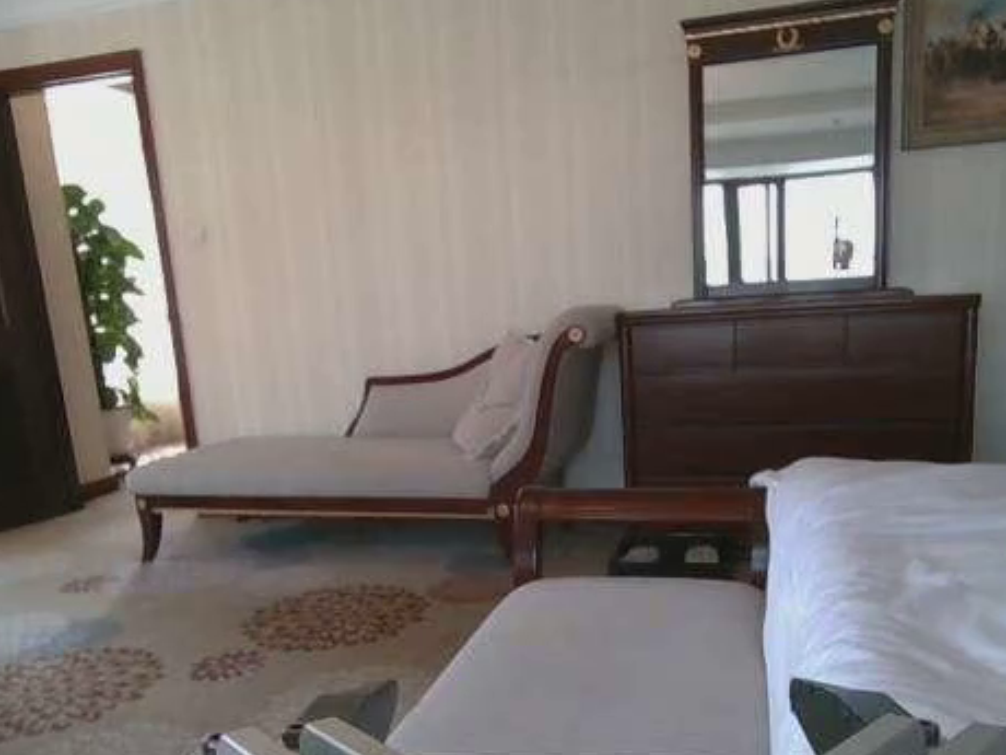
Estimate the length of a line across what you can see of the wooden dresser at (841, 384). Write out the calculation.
Real span ≈ 115.9 cm
Edge pixels: (623, 398), (975, 376)
Span in pixels = √((975 − 623)² + (398 − 376)²) = 353 px
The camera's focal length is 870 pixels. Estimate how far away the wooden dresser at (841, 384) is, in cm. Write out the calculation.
Depth = focal length × real span ÷ span in pixels = 870 × 115.9 ÷ 353 = 285.6 cm
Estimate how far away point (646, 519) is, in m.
1.607
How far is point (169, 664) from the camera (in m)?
2.446
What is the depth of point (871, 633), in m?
0.844
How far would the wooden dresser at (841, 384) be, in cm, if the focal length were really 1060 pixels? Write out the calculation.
Depth = focal length × real span ÷ span in pixels = 1060 × 115.9 ÷ 353 = 348.0 cm
